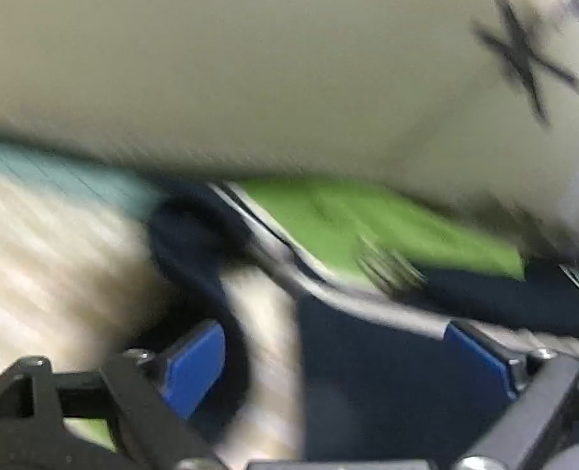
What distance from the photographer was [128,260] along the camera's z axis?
29.0 cm

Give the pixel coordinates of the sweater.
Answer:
[379, 373]

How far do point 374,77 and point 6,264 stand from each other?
14.47 inches

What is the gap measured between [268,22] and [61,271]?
0.27 metres

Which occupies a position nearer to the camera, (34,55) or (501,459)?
(501,459)

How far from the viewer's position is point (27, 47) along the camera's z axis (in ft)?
1.07

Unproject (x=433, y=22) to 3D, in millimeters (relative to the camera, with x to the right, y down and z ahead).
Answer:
(145, -219, 438)

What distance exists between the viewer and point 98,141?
386 millimetres

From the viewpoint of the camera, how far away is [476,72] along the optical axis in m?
0.49

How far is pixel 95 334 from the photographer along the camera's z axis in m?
0.22

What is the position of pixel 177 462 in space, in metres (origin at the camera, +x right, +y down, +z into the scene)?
(-0.017, 0.034, 0.065)

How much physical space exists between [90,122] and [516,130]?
0.50m

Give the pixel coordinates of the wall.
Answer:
(199, 1)

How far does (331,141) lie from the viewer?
18.43 inches

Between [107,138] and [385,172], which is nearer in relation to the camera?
[107,138]

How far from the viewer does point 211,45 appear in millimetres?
381

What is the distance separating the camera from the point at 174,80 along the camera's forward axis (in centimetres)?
38.4

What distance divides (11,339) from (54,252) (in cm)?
8.2

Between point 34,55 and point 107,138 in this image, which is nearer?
point 34,55
